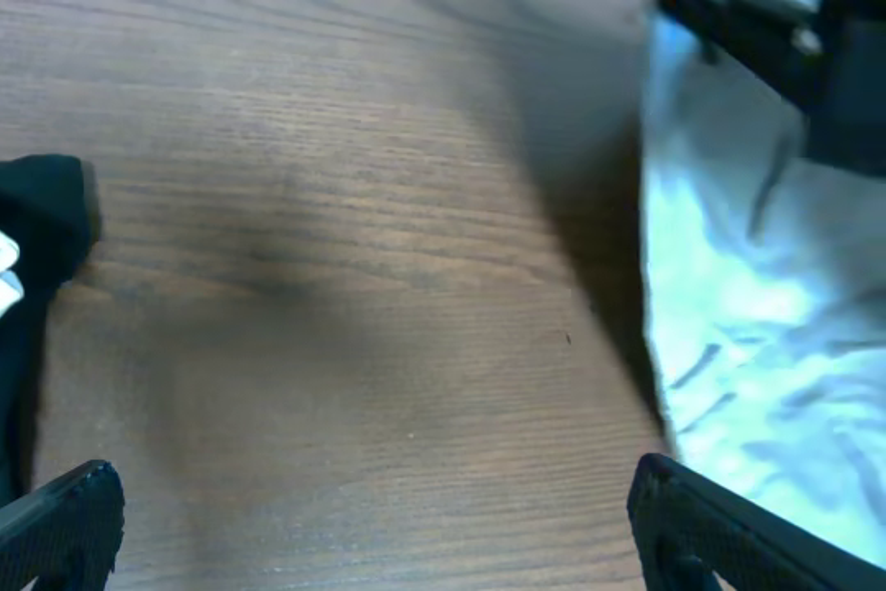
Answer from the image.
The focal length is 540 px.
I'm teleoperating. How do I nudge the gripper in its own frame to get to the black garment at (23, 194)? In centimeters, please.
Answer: left: 15.7 cm; up: 0.7 cm; forward: 16.8 cm
